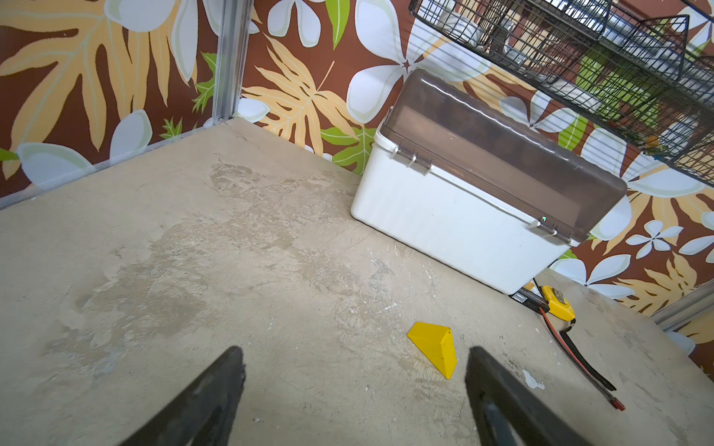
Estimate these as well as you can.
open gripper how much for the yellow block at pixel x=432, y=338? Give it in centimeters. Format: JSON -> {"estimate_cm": 3.6}
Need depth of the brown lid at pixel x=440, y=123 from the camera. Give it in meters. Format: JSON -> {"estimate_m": 0.321}
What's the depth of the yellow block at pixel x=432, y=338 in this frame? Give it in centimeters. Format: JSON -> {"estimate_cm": 27.0}
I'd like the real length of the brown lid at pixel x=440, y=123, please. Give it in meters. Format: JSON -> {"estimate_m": 0.311}
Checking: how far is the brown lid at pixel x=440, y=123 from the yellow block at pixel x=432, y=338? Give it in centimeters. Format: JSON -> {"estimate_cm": 24.3}
